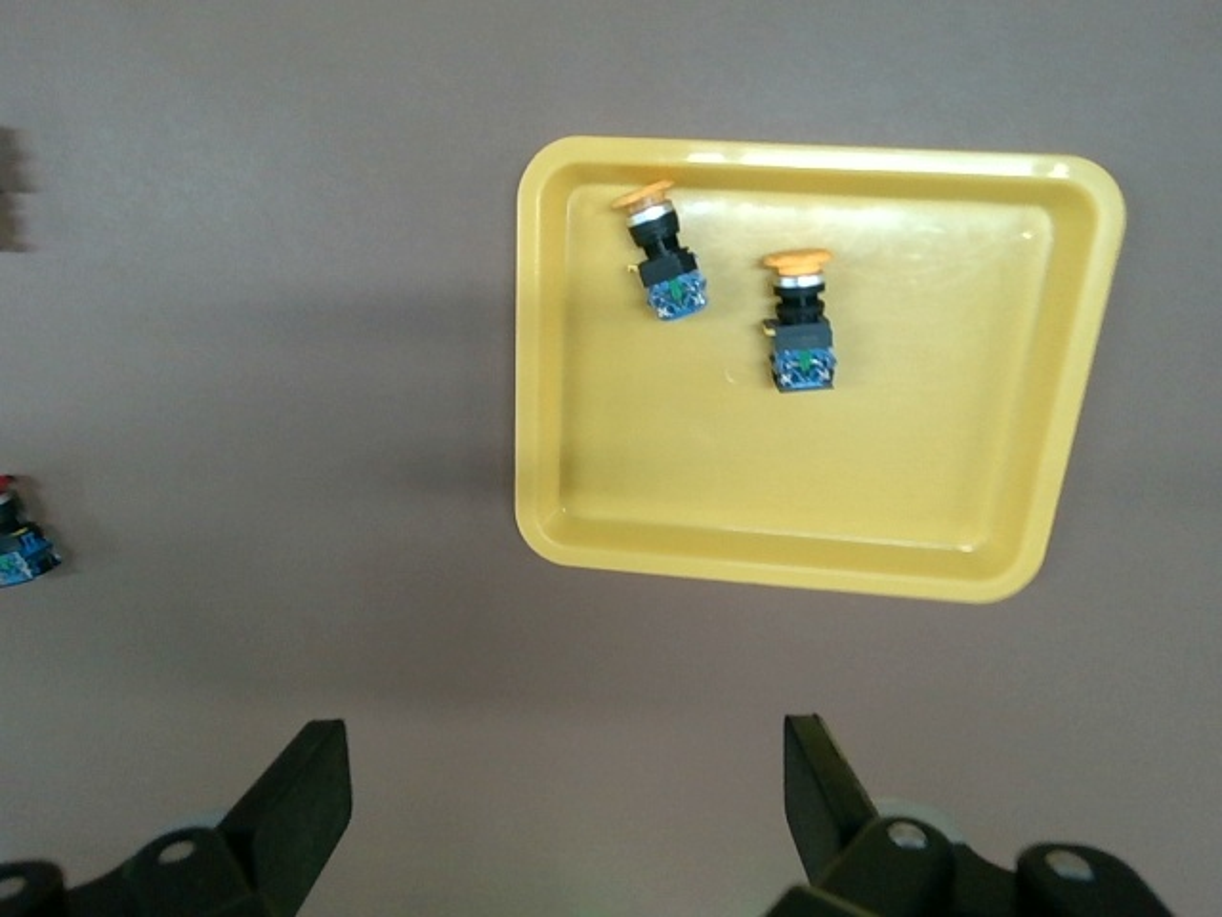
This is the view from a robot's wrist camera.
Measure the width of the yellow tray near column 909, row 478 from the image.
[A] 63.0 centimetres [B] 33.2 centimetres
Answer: B
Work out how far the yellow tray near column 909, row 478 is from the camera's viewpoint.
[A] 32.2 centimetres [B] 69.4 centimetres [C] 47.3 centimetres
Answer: C
